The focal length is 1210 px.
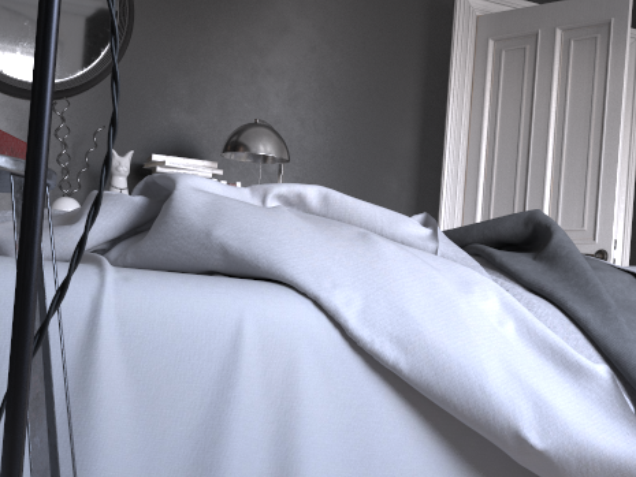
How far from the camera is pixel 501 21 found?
270 inches

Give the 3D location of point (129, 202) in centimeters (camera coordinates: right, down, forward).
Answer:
(-38, -7, 257)

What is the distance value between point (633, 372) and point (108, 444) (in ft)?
3.33

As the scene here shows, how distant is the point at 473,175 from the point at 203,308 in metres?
4.85

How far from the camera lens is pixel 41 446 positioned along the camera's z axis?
4.79ft

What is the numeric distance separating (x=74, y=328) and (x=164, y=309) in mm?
159

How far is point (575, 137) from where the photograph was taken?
639 cm

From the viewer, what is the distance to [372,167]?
6.70m

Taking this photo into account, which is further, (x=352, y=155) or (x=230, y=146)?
(x=352, y=155)

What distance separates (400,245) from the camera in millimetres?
2515

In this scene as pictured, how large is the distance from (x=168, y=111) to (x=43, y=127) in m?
5.52

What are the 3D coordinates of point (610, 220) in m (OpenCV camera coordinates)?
(1.50, -0.10, 6.12)

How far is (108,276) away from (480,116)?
4996mm

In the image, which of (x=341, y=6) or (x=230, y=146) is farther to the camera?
(x=341, y=6)

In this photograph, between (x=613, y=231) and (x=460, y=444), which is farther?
(x=613, y=231)

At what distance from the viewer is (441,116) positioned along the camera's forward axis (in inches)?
271

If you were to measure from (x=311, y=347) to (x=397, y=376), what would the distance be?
193mm

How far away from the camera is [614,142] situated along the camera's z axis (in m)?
6.16

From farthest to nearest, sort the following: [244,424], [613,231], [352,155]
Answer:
1. [352,155]
2. [613,231]
3. [244,424]

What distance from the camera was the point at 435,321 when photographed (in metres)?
2.31

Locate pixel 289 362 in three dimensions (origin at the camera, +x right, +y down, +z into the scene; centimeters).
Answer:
(-5, 23, 225)

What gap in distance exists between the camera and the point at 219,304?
221cm

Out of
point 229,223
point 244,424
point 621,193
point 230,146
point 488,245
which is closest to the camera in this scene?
point 244,424
